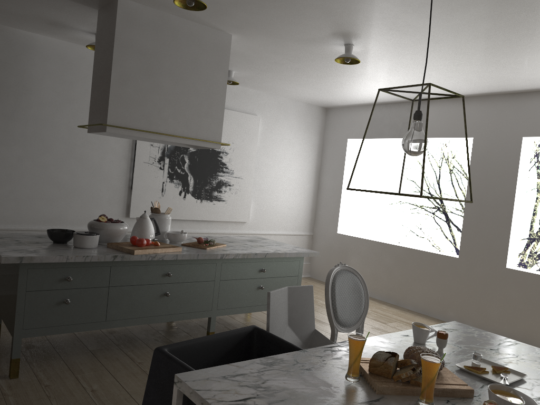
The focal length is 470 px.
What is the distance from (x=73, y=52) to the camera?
4421 mm

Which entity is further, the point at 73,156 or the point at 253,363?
the point at 73,156

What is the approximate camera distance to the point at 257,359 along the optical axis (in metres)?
1.80

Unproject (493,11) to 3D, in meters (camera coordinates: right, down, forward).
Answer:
(1.29, -1.10, 2.69)

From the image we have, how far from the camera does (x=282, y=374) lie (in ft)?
5.53

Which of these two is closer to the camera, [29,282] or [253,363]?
[253,363]

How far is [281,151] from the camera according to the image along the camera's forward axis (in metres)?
6.10

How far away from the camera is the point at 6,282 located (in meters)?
2.90

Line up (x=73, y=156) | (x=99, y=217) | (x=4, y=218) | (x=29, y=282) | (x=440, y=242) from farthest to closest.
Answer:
(x=440, y=242), (x=73, y=156), (x=4, y=218), (x=99, y=217), (x=29, y=282)

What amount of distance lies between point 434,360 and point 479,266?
3.56 m

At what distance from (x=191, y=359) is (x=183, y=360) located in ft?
0.14

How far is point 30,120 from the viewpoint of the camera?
14.0 feet

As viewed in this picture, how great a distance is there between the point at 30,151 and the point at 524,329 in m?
4.84

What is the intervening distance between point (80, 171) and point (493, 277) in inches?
164

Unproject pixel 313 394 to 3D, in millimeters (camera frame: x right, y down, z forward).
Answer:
(144, 635, 1545)

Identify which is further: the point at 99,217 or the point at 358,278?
the point at 99,217

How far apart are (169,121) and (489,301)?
138 inches

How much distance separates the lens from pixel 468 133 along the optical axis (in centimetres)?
488

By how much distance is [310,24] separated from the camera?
322 cm

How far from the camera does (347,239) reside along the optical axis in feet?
20.0

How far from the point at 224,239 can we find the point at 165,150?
1490 mm

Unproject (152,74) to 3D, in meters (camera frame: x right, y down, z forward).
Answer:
(-0.82, -0.90, 3.27)

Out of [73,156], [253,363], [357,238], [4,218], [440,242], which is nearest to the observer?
[253,363]
